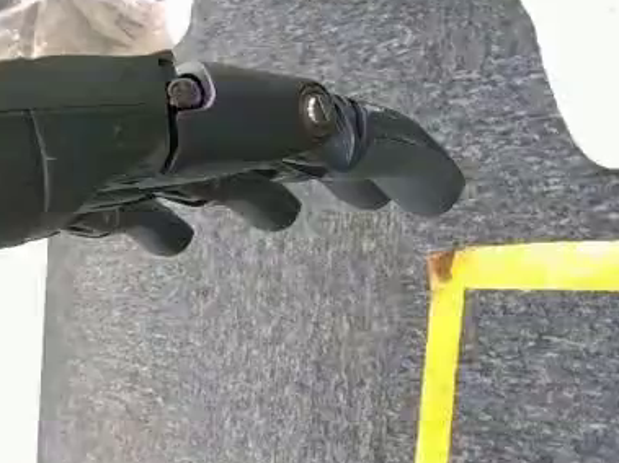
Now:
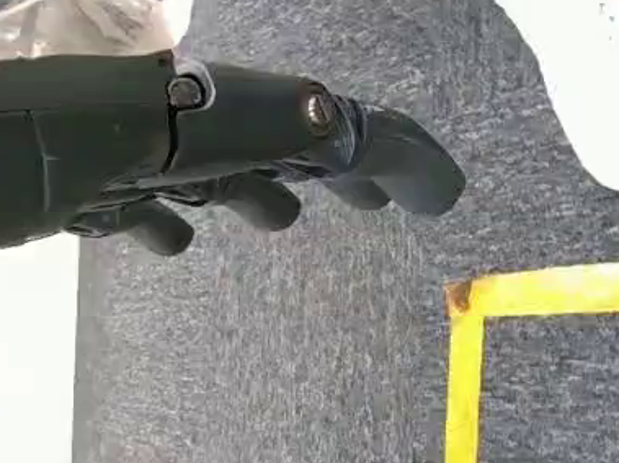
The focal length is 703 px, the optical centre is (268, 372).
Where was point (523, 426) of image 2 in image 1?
[498, 400]
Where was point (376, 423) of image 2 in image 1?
[351, 390]
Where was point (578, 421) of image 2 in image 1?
[554, 398]
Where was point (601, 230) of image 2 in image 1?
[588, 207]
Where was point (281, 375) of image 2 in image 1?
[257, 337]
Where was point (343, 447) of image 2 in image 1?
[317, 412]
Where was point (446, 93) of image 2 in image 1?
[438, 56]
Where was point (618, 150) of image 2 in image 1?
[612, 128]
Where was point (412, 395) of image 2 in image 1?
[389, 363]
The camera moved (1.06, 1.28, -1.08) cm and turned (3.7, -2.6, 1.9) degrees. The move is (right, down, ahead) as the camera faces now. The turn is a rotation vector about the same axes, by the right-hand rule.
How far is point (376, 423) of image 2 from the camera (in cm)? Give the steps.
Match in image 1: (351, 390)
Lens distortion: small
Corrected for the turn = (351, 390) rotated by (-3.7, 2.6, -1.9) degrees = (385, 433)
Disparity in y = 433 − 423 = 10 px
Pixels from centre = 433 − 372 = 61 px
Depth = (focal length × move down − pixels from centre × move ahead) ÷ disparity = (703 × 1.28 − 61 × (-1.08)) ÷ 10 = (899.84 − (-65.88)) ÷ 10 = 965.72 ÷ 10 = 96.6 cm
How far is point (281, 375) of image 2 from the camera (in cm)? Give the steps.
Match in image 1: (257, 337)
Lens distortion: small
Corrected for the turn = (257, 337) rotated by (-3.7, 2.6, -1.9) degrees = (289, 382)
Disparity in x = 289 − 281 = 8 px, too small to triangulate
Estimated depth ≈ 117.7 cm
